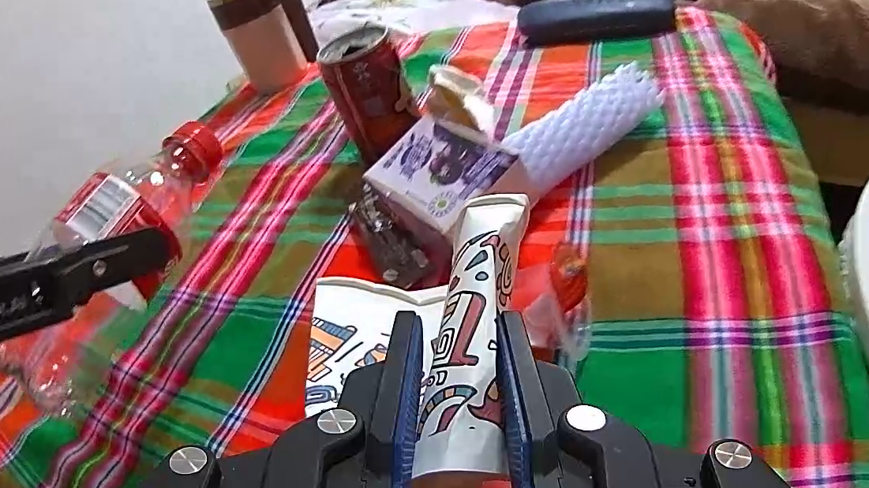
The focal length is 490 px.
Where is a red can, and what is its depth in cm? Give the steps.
Position in the image: (368, 95)
Opposite edges: (337, 109), (403, 77)
Size in the image = √((403 - 337)² + (109 - 77)²) = 73 px
Actual size ≈ 4.5 cm
Distance = focal length · actual size / size in the image = 490 · 4.5 / 73 = 30.2 cm
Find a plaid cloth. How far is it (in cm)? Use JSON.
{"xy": [700, 236], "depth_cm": 20.1}
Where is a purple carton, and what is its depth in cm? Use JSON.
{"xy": [443, 169], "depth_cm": 22.7}
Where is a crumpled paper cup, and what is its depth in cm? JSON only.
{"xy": [471, 316], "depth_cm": 11.6}
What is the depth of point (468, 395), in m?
0.100
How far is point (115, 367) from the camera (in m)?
0.234
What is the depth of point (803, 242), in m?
0.176
